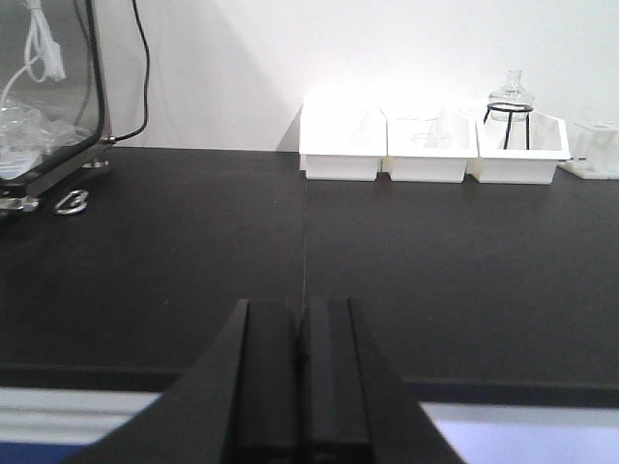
In this image, the depth of the spot at (512, 175) is roughly 855mm.
Relative to the camera, the spot at (538, 173) sits at a depth of 852mm.
The camera is separated from the spot at (294, 190) by 806mm.
In this image, the depth of the spot at (212, 323) is roughly 446mm.
From where the picture was taken, the spot at (235, 245) is about 602mm away.
The segment joining the spot at (134, 122) and the spot at (235, 245) has a length of 563mm.
Of the spot at (134, 122) and the spot at (430, 308), the more distant from the viewpoint is the spot at (134, 122).
